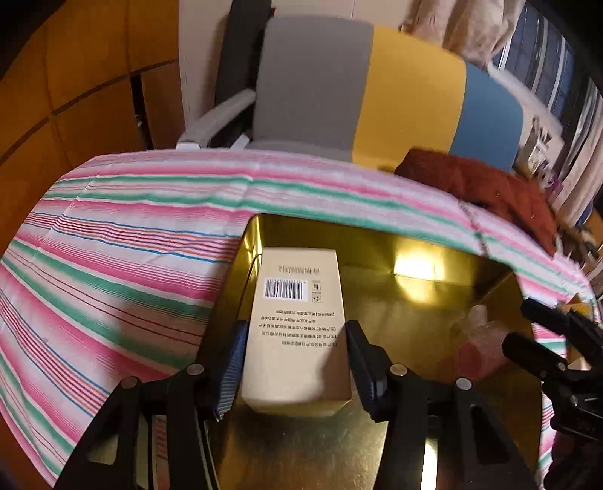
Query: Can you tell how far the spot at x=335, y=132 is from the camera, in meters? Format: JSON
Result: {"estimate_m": 0.720}
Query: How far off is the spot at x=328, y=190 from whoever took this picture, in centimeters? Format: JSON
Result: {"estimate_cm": 28.2}
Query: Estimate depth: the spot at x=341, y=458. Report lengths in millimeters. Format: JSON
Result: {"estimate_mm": 116}
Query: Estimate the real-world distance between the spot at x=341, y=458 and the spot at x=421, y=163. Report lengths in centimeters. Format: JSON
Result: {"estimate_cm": 63.2}
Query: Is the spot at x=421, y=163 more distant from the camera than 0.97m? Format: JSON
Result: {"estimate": false}
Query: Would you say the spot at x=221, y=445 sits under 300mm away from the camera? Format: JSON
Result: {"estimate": true}
